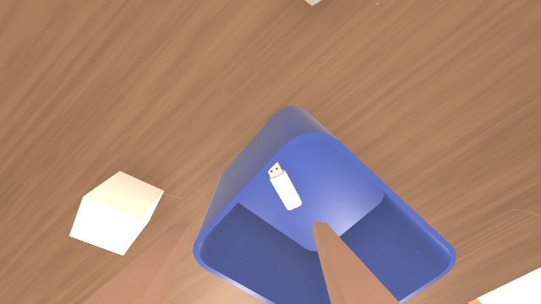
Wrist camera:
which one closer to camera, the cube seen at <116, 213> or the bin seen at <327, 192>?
cube
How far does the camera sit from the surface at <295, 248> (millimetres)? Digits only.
216
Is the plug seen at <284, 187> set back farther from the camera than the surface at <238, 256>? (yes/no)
yes
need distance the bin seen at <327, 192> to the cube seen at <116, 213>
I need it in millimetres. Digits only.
180
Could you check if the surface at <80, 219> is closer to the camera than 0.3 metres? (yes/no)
yes
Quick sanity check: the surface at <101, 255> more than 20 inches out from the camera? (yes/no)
no
